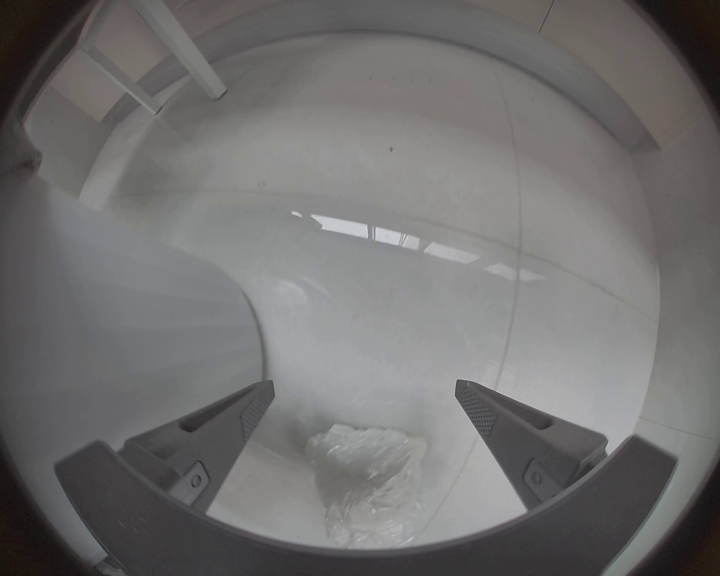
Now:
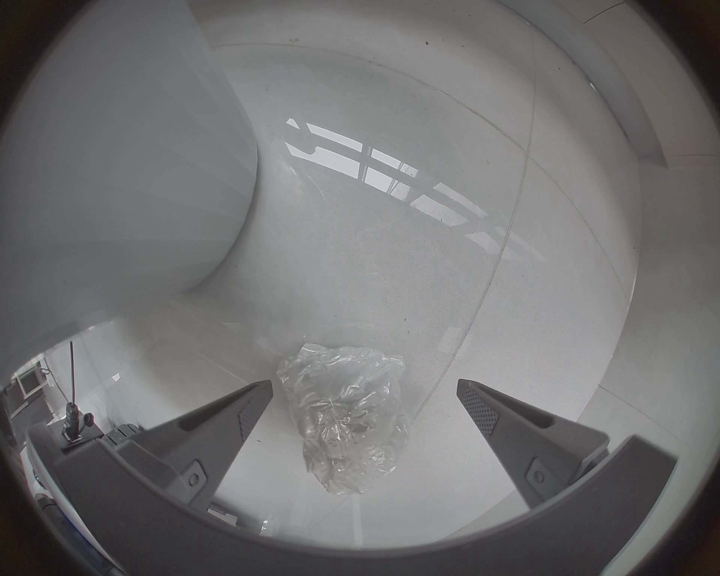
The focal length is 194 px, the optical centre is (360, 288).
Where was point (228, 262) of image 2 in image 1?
hidden
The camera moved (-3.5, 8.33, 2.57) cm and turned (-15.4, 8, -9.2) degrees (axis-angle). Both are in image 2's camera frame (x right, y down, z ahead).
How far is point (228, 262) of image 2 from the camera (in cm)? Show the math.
Match in image 1: hidden, so can't triangulate
Depth by eye ≈ 13.6 cm
